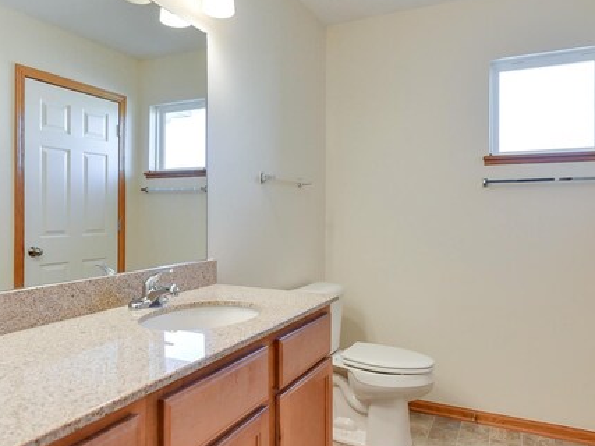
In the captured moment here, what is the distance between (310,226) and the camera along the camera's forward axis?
8.63 ft

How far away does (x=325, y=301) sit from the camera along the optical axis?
1.47m

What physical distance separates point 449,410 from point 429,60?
80.8 inches

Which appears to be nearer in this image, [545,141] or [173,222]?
[173,222]

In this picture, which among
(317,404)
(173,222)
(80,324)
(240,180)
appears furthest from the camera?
(240,180)

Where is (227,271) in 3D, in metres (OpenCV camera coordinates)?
(-0.31, 0.22, 1.92)

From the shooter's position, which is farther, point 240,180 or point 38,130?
point 240,180

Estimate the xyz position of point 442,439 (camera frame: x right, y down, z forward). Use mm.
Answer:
(764, 1145, 2202)

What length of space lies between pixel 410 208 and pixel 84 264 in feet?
6.09

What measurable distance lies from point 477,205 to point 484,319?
65 centimetres

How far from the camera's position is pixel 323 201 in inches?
111

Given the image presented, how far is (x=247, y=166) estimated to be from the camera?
81.1 inches

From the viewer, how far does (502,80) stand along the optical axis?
2.46m

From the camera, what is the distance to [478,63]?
8.03ft

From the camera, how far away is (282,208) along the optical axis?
7.69ft

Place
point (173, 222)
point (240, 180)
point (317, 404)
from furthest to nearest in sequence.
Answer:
point (240, 180) > point (173, 222) > point (317, 404)

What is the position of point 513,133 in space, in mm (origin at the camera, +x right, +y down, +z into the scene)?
(1206, -497, 2418)

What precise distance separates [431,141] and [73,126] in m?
1.91

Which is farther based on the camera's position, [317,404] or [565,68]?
[565,68]

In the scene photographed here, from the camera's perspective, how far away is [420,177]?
8.45 feet

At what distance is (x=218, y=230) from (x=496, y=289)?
1.58 metres

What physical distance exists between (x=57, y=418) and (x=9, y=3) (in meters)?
1.11

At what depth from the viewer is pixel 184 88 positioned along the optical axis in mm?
1745
